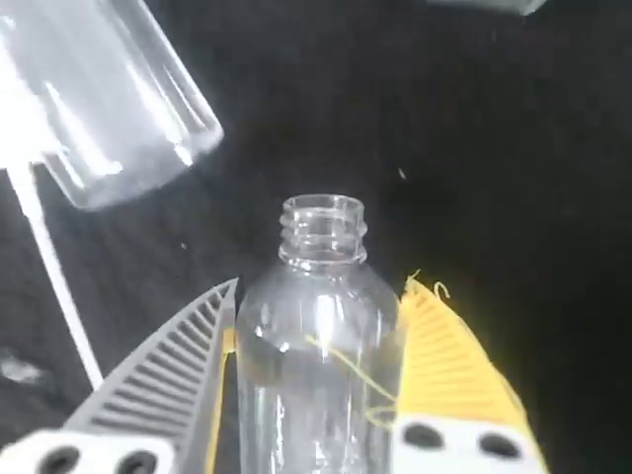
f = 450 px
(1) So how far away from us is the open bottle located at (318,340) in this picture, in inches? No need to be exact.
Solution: 4 in
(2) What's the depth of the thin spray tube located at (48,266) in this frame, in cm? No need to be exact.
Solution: 16 cm
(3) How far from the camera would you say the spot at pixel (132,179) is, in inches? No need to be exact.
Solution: 6 in
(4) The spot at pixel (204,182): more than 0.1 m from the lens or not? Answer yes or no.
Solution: yes
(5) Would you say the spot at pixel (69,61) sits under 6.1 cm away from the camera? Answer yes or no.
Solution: no
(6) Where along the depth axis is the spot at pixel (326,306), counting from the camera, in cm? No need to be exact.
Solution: 11 cm
